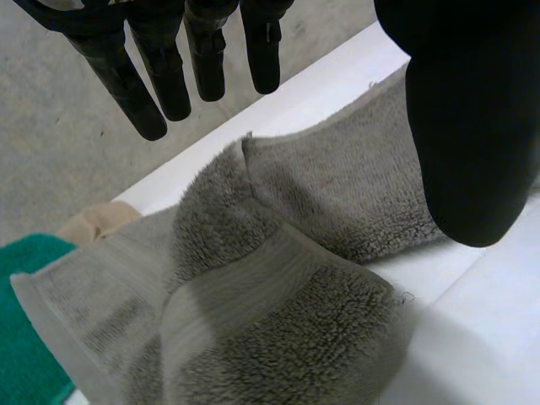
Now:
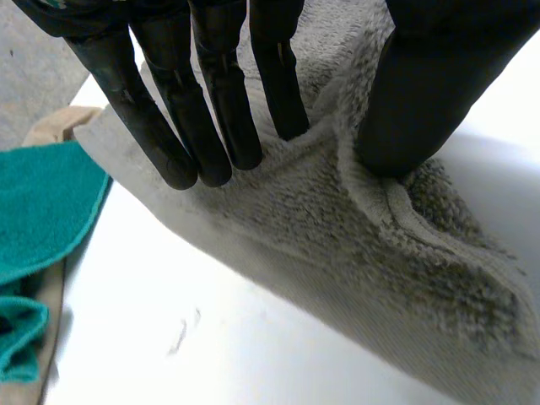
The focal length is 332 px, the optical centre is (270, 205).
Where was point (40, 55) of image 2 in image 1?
[124, 141]
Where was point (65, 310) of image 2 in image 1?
out of view
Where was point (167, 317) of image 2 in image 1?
out of view
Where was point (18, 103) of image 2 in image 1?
[86, 174]
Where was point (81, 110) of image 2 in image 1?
[130, 216]
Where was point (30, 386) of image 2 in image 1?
out of view
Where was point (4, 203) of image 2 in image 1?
[2, 313]
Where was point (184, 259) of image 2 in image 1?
out of view
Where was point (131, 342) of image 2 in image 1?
out of view
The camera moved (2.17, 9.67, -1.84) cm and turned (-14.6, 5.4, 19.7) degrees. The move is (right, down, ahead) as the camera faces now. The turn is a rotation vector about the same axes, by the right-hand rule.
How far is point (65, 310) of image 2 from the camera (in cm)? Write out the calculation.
Same point in image 1: out of view, so can't triangulate
Depth by eye ≈ 22.7 cm
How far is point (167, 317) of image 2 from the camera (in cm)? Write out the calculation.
Same point in image 1: out of view, so can't triangulate
Depth by eye ≈ 16.1 cm
